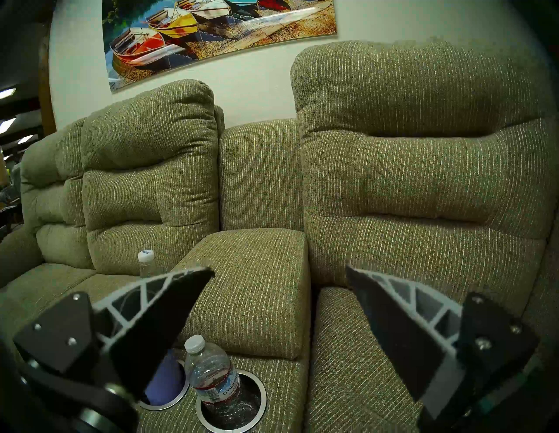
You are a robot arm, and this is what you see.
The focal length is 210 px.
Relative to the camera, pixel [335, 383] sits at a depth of 32.7 centimeters.
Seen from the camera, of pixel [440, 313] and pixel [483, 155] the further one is pixel [483, 155].
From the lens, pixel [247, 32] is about 80.4 centimeters away.
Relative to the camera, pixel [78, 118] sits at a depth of 112.5 centimeters.
